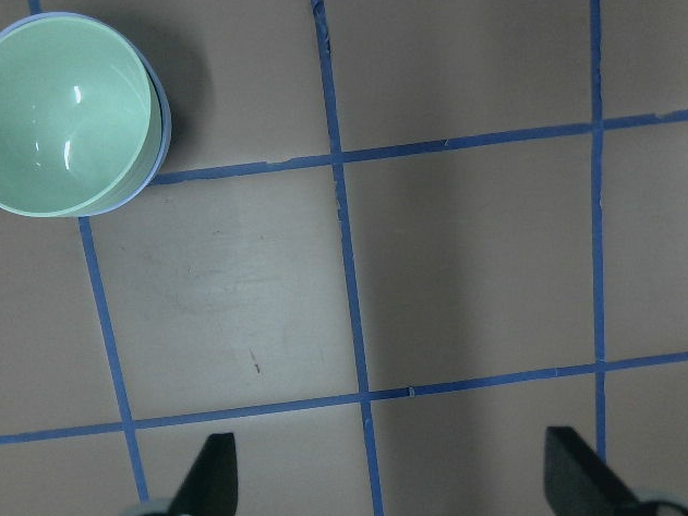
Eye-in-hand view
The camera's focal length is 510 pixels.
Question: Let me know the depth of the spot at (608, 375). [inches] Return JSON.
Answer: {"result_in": 20.1}

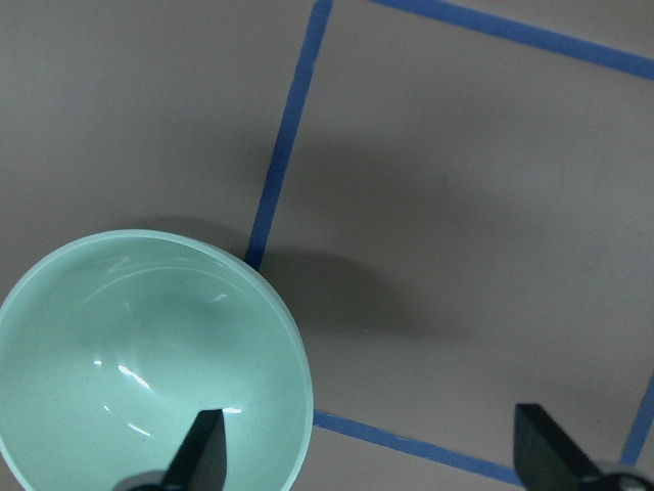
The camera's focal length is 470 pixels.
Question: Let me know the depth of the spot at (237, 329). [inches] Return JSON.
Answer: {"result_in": 10.5}

